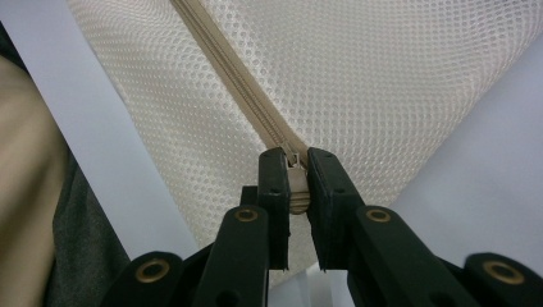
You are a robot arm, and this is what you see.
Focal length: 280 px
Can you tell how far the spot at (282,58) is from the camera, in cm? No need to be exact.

Its depth is about 13cm.

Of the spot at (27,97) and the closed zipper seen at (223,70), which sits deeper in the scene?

The spot at (27,97).

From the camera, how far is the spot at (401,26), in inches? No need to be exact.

Somewhere near 7in.

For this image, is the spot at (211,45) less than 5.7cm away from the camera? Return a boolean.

False

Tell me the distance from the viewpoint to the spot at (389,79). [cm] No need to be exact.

The spot at (389,79) sits about 15cm away.

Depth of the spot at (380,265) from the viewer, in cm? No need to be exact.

It's 5cm away.

